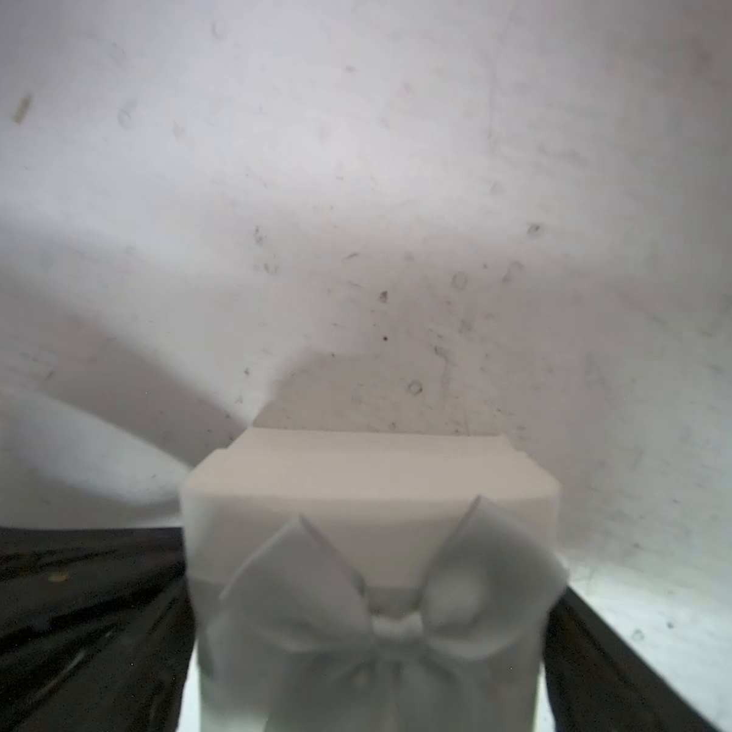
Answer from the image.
how far is the hand from the bowed lid located at (387,609) at the finger tips
A rough figure will do.
Answer:
2 cm, roughly.
